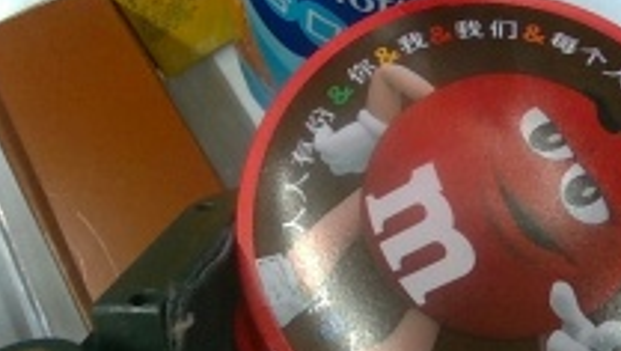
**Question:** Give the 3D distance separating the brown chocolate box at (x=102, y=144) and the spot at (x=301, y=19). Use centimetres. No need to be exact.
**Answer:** My estimate is 8 cm.

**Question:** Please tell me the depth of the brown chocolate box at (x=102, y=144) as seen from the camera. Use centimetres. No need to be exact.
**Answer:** 20 cm from the camera.

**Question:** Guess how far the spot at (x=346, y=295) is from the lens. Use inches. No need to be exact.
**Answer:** That's 3 in.

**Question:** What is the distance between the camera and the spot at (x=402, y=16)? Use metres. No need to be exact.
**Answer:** I'd estimate 0.09 m.

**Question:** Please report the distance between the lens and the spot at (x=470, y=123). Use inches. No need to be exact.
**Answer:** That's 3 in.

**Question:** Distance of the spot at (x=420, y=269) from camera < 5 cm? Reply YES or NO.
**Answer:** NO

